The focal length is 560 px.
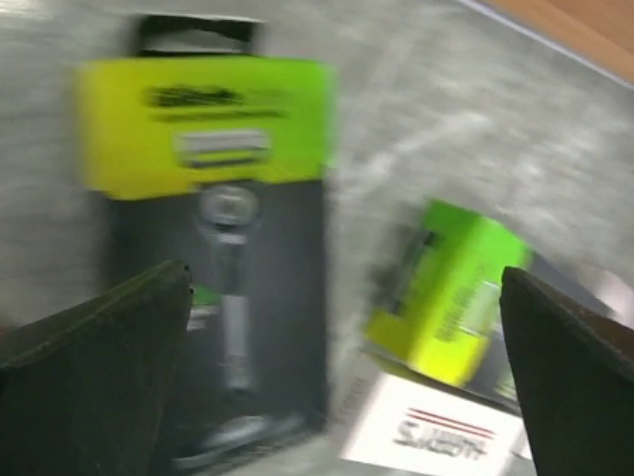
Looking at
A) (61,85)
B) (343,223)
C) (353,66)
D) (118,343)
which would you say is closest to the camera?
(118,343)

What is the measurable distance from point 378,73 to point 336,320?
14.9 cm

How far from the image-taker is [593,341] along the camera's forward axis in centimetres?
9.0

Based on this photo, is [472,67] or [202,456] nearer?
[202,456]

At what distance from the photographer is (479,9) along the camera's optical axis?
1.095ft

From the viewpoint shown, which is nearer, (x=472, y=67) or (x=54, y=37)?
(x=54, y=37)

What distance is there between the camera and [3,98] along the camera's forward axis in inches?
8.94

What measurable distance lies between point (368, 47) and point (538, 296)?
0.220 meters

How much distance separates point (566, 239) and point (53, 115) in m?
0.379

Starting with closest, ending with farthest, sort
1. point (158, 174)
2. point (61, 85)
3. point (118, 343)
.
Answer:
point (118, 343)
point (158, 174)
point (61, 85)

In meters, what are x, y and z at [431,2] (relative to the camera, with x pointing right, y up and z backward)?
(0.067, 0.138, -0.314)

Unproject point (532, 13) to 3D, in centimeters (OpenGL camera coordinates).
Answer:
(14.1, 14.7, -34.6)

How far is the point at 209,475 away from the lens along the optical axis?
258 millimetres

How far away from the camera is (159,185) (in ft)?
0.700

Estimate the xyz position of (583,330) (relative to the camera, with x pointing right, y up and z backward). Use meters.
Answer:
(0.047, -0.016, -0.095)

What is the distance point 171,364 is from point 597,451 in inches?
3.83

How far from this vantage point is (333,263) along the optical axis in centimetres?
33.0

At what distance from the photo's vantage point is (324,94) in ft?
0.775

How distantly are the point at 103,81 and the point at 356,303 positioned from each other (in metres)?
0.204

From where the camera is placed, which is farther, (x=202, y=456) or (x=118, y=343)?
(x=202, y=456)

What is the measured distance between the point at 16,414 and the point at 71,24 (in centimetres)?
19.5

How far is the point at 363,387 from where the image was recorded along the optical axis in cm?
33.9

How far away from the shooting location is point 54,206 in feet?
0.812
